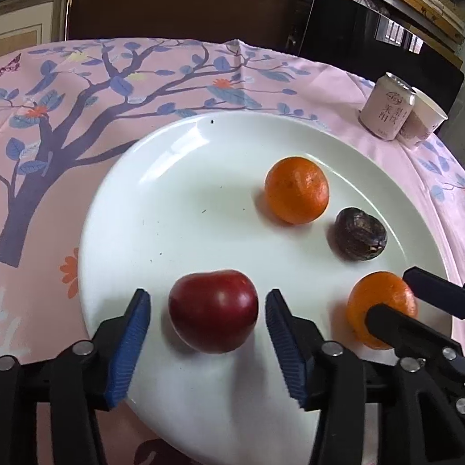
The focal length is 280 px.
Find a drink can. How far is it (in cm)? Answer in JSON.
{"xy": [390, 102], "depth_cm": 28.1}
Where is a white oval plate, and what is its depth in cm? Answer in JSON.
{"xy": [174, 209], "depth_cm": 17.4}
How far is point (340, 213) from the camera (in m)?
0.179
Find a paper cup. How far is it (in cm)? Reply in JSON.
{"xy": [427, 114], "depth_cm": 27.4}
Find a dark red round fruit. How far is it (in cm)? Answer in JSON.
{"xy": [211, 308], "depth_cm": 10.0}
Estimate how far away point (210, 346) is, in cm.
10.3
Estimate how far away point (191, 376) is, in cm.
11.8
